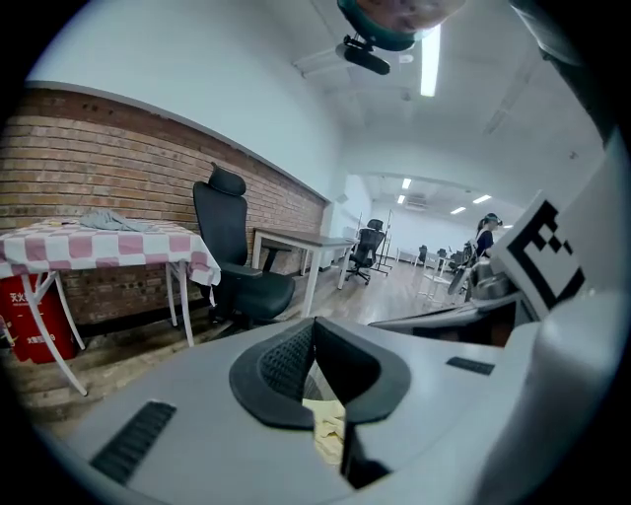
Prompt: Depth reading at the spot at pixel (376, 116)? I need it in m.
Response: 2.26

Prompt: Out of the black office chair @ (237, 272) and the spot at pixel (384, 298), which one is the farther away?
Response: spot at pixel (384, 298)

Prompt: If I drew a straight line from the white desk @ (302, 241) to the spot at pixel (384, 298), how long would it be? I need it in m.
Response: 1.70

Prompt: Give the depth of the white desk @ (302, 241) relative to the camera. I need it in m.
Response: 1.20

